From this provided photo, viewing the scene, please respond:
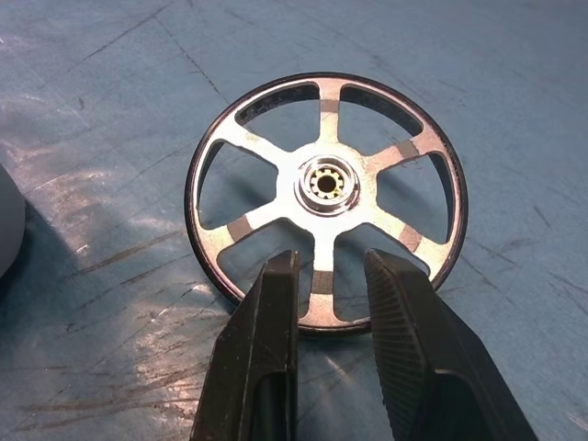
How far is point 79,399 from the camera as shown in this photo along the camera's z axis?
0.314ft

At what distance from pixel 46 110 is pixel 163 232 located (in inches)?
3.29

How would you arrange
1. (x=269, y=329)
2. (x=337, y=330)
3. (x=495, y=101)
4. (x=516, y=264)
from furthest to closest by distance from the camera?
(x=495, y=101), (x=516, y=264), (x=337, y=330), (x=269, y=329)

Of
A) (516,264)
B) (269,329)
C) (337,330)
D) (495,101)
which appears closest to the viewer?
(269,329)

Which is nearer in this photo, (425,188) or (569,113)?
(425,188)

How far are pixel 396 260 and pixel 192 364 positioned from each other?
0.06 metres

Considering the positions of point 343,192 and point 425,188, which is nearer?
point 343,192

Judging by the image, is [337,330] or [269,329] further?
[337,330]

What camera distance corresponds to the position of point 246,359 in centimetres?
6.3

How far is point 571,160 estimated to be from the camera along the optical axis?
171 mm

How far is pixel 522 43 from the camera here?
0.23 metres

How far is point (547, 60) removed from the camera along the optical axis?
0.726 feet

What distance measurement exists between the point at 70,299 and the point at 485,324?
0.435 ft

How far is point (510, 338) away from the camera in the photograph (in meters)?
0.12

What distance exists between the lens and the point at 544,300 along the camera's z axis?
128 millimetres

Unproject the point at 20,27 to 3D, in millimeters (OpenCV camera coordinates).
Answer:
(-136, -100, 182)

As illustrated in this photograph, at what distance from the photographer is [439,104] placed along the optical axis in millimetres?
184

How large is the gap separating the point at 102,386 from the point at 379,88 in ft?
0.38

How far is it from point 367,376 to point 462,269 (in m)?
0.05

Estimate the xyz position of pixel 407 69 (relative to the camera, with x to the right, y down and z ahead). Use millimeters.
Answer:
(65, -85, 198)

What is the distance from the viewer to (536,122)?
0.605 ft

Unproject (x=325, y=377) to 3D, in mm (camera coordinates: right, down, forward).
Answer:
(10, 44, 105)

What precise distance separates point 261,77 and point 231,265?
0.343ft
